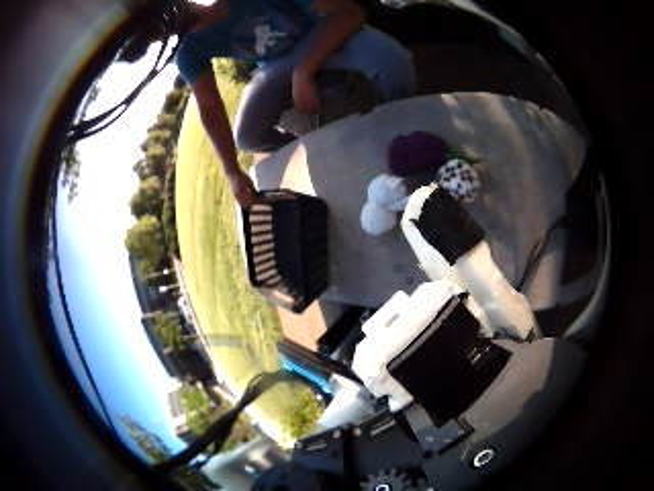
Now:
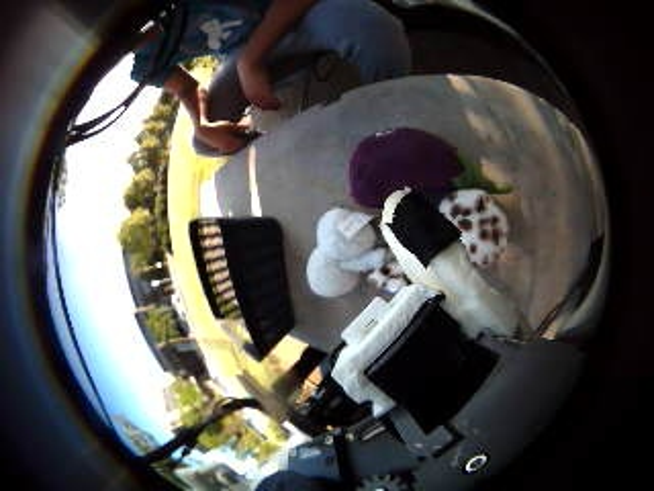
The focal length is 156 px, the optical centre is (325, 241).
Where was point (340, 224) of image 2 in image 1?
[387, 180]
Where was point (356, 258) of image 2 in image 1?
[397, 201]
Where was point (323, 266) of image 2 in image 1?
[375, 210]
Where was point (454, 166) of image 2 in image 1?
[444, 149]
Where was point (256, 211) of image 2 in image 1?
[305, 190]
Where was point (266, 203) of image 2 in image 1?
[315, 183]
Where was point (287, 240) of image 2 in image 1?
[331, 212]
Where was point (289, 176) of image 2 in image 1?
[336, 163]
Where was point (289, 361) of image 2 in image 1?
hidden
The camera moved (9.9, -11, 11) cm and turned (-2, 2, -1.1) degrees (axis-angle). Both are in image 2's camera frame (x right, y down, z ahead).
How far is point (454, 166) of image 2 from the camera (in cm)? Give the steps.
Match in image 1: (444, 149)
Lens distortion: too large to triangulate
Estimated depth ≈ 11.9 cm
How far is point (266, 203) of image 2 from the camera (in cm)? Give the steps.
Match in image 1: (315, 183)
Lens distortion: small
With the camera's turn undone = (315, 183) rotated by (2, -2, 1.1) degrees = (311, 176)
Shift in x = 311 - 266 = 45 px
Pixels from centre = 311 - 325 = -14 px
Depth = (focal length × move right - pixels from centre × move ahead) / shift = (156 × 9.9 - (-14) × 11) / 45 = (1544.4 - (-154)) / 45 = 1698.4 / 45 = 37.7 cm
